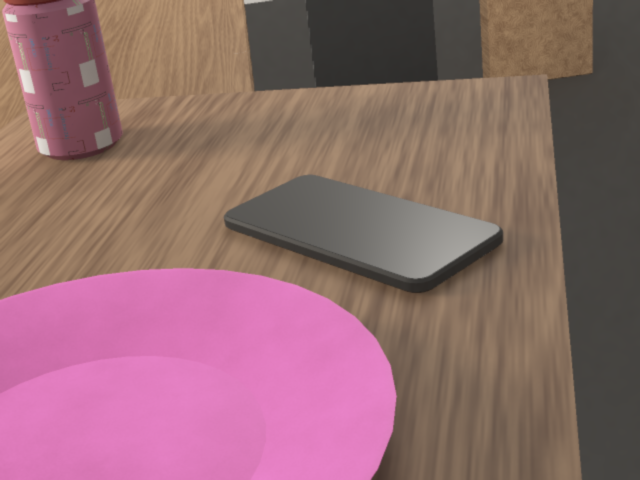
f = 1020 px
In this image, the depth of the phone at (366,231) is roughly 0.563 m.
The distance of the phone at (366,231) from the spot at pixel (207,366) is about 0.140 m.
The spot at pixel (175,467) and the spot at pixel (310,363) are 0.075 m apart.
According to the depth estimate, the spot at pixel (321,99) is 0.811 m from the camera.
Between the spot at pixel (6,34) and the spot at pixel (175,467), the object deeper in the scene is the spot at pixel (6,34).
